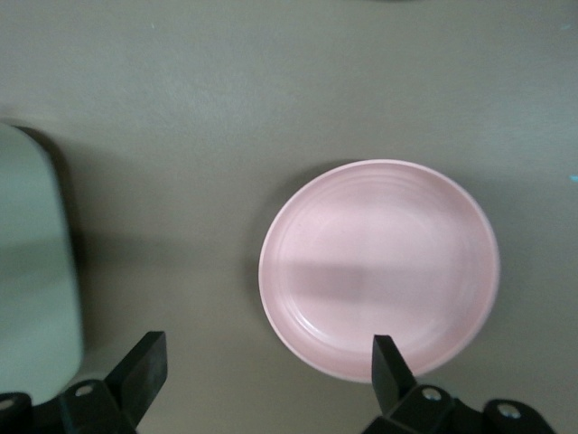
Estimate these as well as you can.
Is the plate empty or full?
Empty
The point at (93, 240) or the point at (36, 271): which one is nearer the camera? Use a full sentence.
The point at (93, 240) and the point at (36, 271) differ in depth, and the closer of them is the point at (36, 271).
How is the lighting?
Dim and soft, with shadows
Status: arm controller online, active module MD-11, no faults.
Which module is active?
The active module is MD-11.
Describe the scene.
A round pink plate sits on a plain grey surface, with part of a pale green, rounded-corner object at the left edge. Two black gripper fingers reach in from the bottom of the view.
